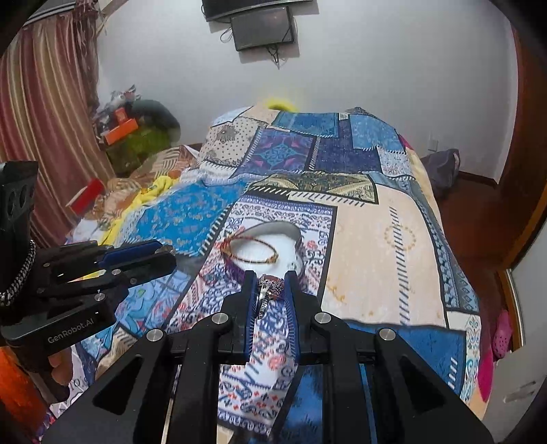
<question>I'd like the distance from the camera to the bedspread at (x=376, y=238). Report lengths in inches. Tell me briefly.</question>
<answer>From the viewpoint of this photo, the bedspread at (x=376, y=238) is 10.9 in away.</answer>
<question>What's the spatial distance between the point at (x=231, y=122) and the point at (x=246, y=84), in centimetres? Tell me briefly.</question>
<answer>The real-world distance between the point at (x=231, y=122) and the point at (x=246, y=84) is approximately 86.3 cm.</answer>
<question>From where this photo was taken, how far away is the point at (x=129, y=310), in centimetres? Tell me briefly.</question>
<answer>The point at (x=129, y=310) has a depth from the camera of 23.1 cm.</answer>
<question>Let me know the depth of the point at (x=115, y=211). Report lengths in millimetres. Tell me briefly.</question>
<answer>Looking through the camera, the point at (x=115, y=211) is about 759 mm away.</answer>
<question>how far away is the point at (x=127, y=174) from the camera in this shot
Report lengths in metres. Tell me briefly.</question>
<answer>Looking through the camera, the point at (x=127, y=174) is about 1.526 m away.</answer>
